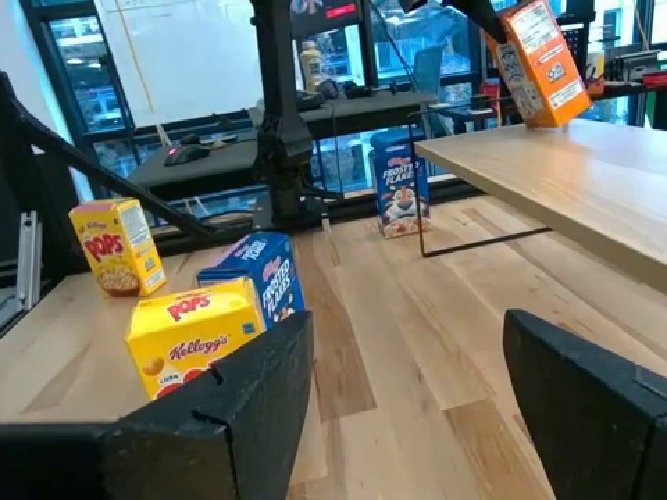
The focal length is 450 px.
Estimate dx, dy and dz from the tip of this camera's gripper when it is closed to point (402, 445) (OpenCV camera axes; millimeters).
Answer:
(27, 115, 196)

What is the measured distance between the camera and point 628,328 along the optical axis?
14.48 inches

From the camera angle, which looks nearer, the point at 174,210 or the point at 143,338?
the point at 143,338

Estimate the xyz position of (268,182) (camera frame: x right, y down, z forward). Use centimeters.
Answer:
(-10.0, -10.7, 72.7)

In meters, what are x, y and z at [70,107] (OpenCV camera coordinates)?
(-1.953, -1.062, 3.513)

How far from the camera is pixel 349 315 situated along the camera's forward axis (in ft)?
1.563

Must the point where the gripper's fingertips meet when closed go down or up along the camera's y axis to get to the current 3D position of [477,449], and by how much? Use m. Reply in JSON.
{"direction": "down", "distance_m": 0.112}

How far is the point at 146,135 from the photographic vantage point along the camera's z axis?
346.1cm

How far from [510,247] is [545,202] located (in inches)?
12.13

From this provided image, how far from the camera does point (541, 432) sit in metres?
0.084

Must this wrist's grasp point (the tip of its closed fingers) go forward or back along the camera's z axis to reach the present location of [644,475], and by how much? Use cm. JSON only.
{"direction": "back", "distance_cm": 5.2}

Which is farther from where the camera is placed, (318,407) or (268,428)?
(318,407)

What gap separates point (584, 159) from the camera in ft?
1.124

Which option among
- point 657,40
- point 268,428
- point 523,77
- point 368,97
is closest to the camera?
point 268,428

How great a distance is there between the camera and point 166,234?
0.787 meters

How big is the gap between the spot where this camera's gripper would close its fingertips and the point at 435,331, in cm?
32.7

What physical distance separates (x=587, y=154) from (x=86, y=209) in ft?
1.832

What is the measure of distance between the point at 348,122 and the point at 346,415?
0.898 m

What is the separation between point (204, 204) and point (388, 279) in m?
0.700

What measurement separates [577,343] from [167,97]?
3.666 meters

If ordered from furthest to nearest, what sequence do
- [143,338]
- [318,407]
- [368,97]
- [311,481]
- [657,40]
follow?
[657,40]
[368,97]
[318,407]
[311,481]
[143,338]

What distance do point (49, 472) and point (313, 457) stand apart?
0.297m

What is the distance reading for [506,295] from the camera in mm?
455

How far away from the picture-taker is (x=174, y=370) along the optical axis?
270 mm

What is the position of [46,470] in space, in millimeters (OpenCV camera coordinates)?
(-23, 18, 38)

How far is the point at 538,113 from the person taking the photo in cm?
45.7
